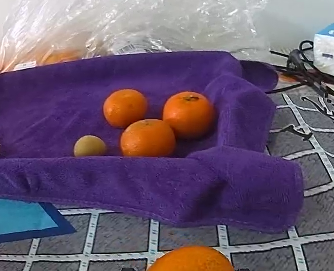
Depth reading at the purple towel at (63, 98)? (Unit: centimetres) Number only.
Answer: 36.3
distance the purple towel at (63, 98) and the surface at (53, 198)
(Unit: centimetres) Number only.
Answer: 18.3
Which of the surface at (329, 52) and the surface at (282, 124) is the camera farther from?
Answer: surface at (329, 52)
